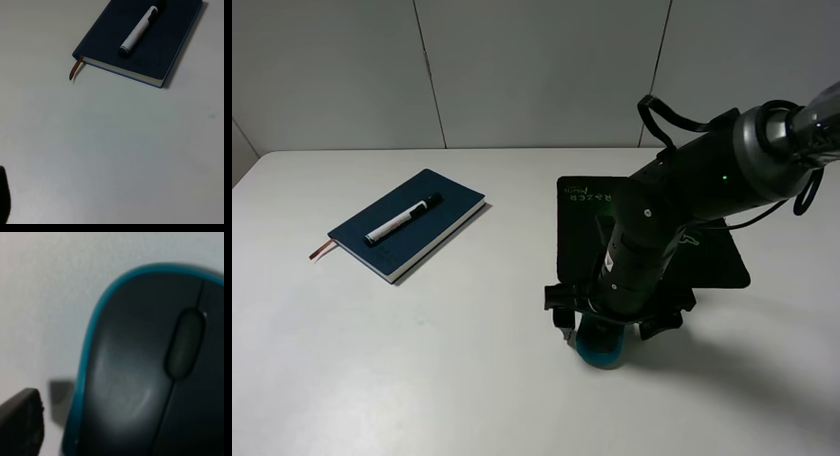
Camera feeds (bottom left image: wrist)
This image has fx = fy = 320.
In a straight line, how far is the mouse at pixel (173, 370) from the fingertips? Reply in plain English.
Straight-line range from the fingertips to the mouse at pixel (173, 370): 37 mm.
